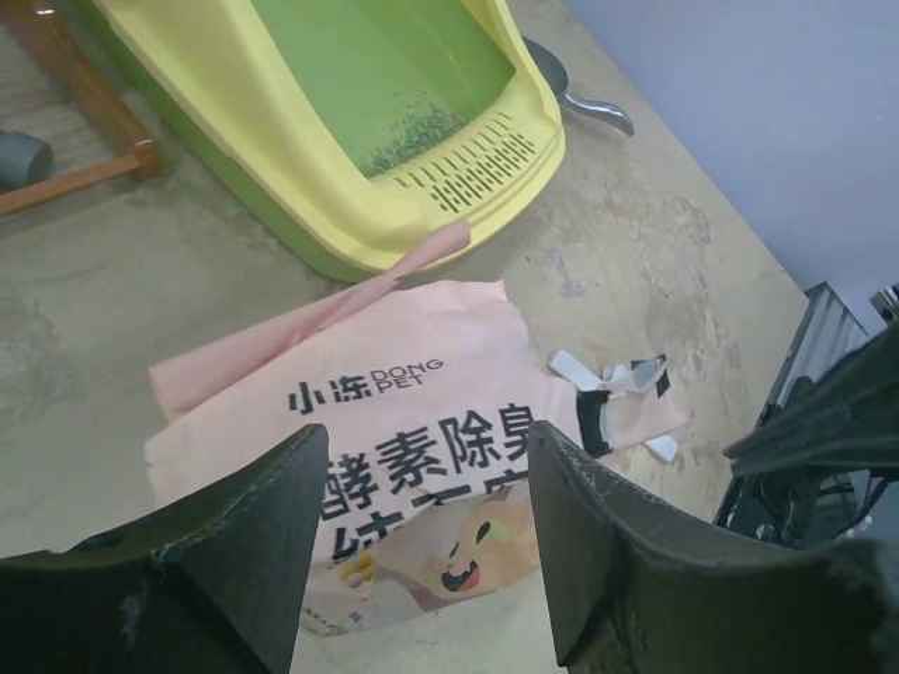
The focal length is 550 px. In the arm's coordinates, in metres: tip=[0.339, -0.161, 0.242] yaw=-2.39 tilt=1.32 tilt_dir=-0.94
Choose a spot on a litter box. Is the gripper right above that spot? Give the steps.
Litter box: at (370, 125)
Spot straight below the gripper: (356, 480)
Gap right in the picture ≈ 0.029 m
Gap up in the picture ≈ 0.338 m
Picture right, in the arm's axes = (cos(yaw), sin(yaw)) = (cos(-2.39), sin(-2.39)) = (-0.731, -0.683)
Picture up, in the arm's axes = (-sin(yaw), cos(yaw)) = (0.683, -0.731)
Move = gap right × picture right + gap up × picture up = 0.029 × (-0.731, -0.683) + 0.338 × (0.683, -0.731) = (0.210, -0.267) m
Target = tip + move = (0.339, -0.161) + (0.210, -0.267) = (0.549, -0.428) m
Distance to move = √(0.210² + (-0.267)²) = 0.340 m
Lined up (within 0.02 m)? 0.340 ≥ 0.02, so no
